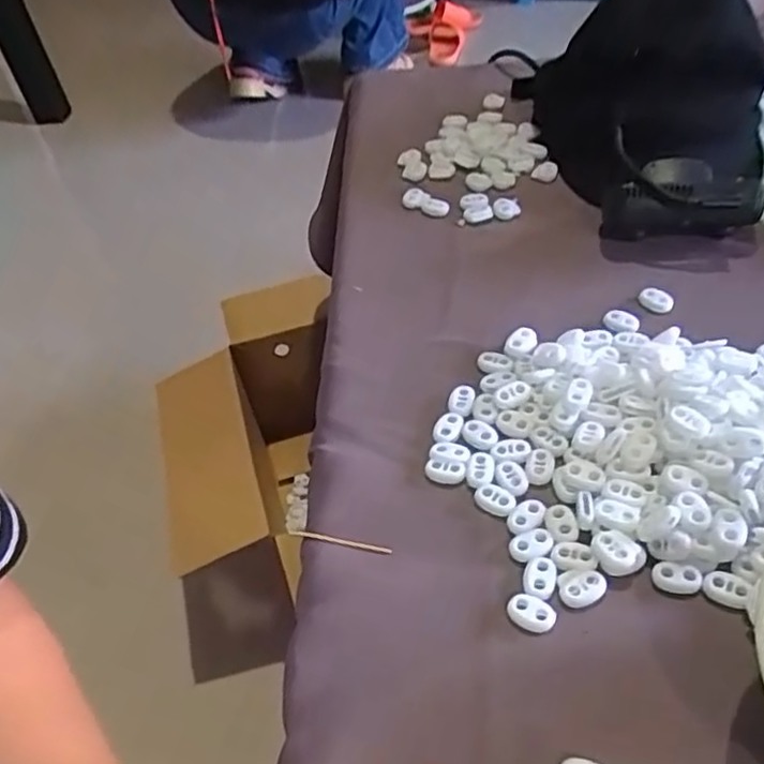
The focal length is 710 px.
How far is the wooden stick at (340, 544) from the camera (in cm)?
36.6
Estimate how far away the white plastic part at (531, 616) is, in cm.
32.8
